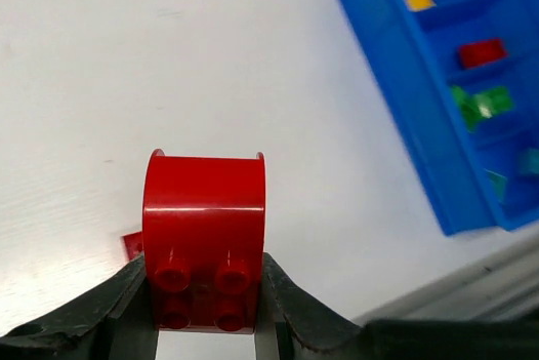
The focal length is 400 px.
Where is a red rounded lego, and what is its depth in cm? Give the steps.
Location: (203, 232)
Edges: (141, 240), (262, 244)
Span in pixels = √((262 − 141)² + (244 − 240)²) = 121 px
Physical span ≈ 3.2 cm
Depth = focal length × physical span / span in pixels = 400 × 3.2 / 121 = 10.6 cm
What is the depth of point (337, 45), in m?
0.488
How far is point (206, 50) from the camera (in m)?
0.449
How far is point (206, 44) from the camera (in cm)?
45.0
